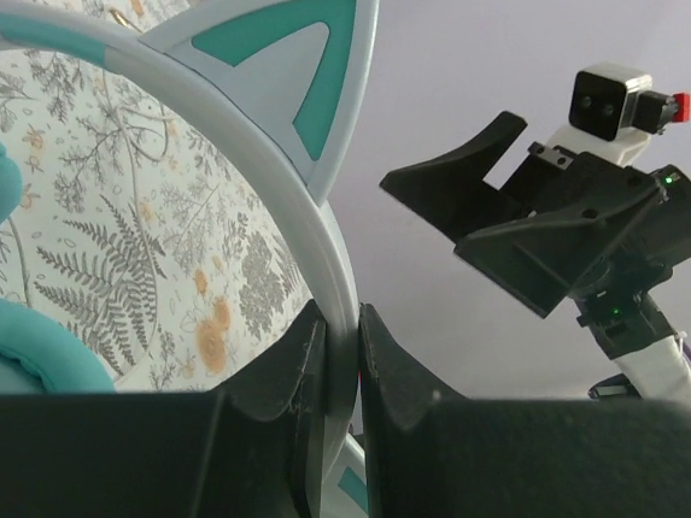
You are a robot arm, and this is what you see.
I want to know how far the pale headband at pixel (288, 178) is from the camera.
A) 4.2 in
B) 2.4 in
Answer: A)
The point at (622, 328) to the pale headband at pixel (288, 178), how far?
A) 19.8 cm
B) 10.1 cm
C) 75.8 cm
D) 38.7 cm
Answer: D)
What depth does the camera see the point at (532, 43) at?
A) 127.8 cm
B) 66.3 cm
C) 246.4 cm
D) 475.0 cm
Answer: B)
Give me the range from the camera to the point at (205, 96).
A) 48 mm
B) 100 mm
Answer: B)
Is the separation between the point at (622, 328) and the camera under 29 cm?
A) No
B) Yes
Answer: A)
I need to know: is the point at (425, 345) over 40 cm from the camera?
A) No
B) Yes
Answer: B)
